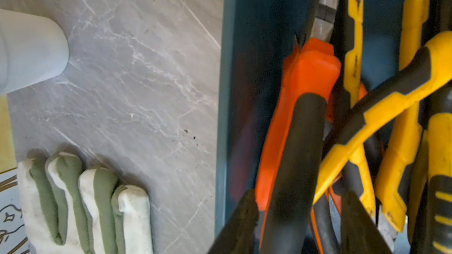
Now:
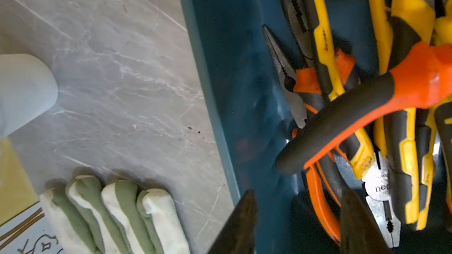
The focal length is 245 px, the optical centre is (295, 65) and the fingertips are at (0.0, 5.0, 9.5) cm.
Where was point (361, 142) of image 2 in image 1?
[365, 189]
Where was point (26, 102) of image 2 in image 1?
[34, 65]
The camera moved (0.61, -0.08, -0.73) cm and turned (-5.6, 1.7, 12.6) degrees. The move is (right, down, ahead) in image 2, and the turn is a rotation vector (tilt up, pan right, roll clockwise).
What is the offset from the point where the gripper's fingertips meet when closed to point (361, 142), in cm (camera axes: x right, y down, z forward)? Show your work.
Match in image 1: (365, 189)
Lens distortion: small, but non-square pixels can throw off triangulation
Depth by eye ≈ 14.0 cm
Right of the camera ≈ 3.8 cm
Down from the camera ≈ 4.1 cm
Offset = (right, down, depth) - fingertips = (3.8, 4.1, 14.0) - (0.0, 5.0, 9.5) = (3.8, -0.9, 4.5) cm
Between the fingers? no
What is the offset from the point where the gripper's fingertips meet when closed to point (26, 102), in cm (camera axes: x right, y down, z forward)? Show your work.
Match in image 1: (34, 65)
Lens distortion: small
Without the rotation = (34, 65) rotated by (5.6, -1.7, -12.6) degrees = (24, 100)
Disparity in x = 24 - 26 = -2 px, too small to triangulate
Depth by eye ≈ 18.8 cm
Right of the camera ≈ -20.7 cm
Down from the camera ≈ 2.7 cm
Offset = (right, down, depth) - fingertips = (-20.7, 2.7, 18.8) - (0.0, 5.0, 9.5) = (-20.7, -2.3, 9.3) cm
Between the fingers? no
